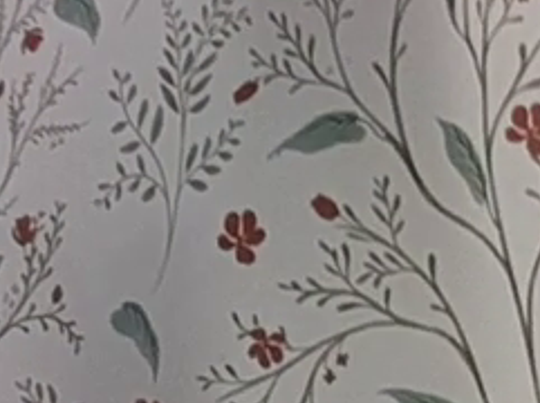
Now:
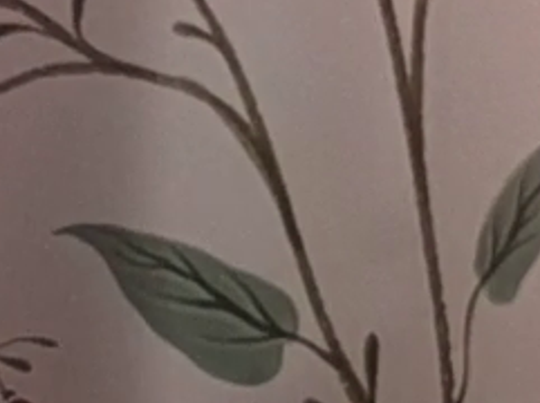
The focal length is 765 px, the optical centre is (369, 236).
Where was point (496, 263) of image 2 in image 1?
out of view
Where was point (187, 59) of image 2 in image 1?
[435, 320]
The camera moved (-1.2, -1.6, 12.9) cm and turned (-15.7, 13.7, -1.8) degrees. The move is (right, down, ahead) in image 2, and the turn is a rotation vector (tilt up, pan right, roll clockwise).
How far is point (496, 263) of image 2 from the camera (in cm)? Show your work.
In image 1: out of view, so can't triangulate
Depth by eye ≈ 8.8 cm
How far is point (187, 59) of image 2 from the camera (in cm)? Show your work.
In image 1: (435, 320)
Lens distortion: too large to triangulate
Depth by eye ≈ 8.7 cm
